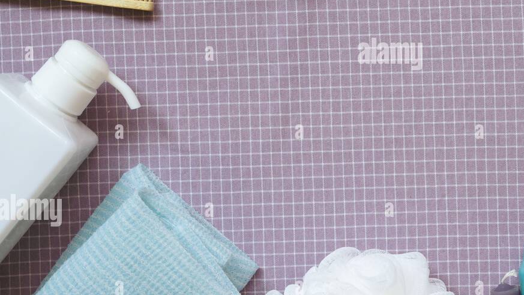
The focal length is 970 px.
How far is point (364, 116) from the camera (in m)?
0.632
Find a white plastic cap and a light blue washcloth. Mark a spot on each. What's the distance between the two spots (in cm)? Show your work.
White plastic cap: pixel (77, 79), depth ≈ 58.9 cm
Light blue washcloth: pixel (144, 261), depth ≈ 59.9 cm
Gap across the image ≈ 11.8 cm
Depth gap = 59.9 − 58.9 = 1.0 cm
Total distance = √(gap across the image² + depth gap²) = √(11.8² + 1.0²) = 11.8 cm
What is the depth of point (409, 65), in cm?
63.2
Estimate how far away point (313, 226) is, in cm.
63.2
